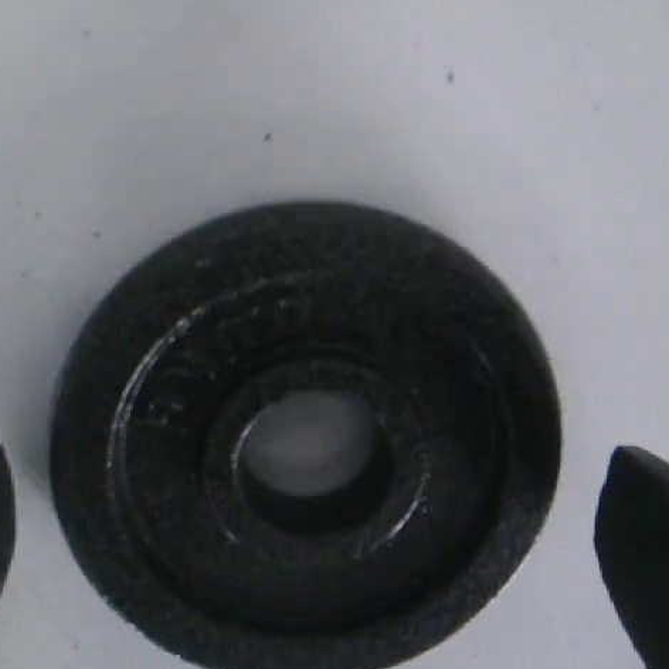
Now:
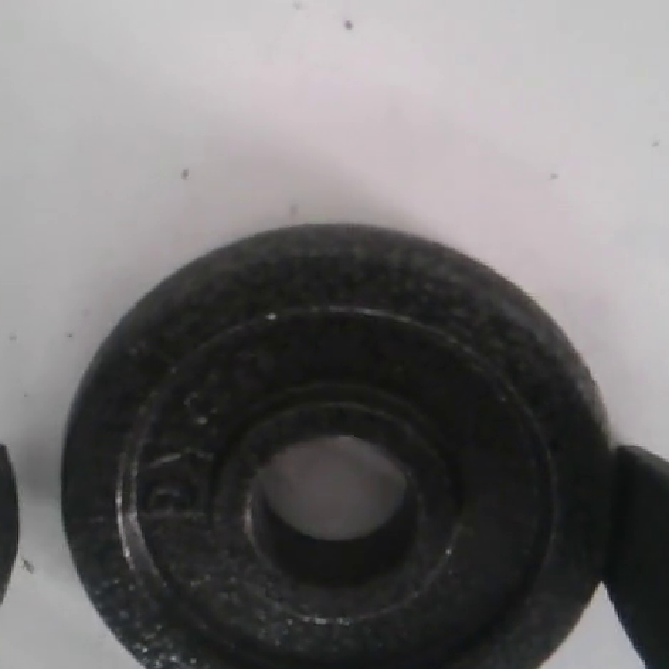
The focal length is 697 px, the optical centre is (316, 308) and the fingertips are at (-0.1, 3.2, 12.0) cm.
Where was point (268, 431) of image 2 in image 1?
[259, 386]
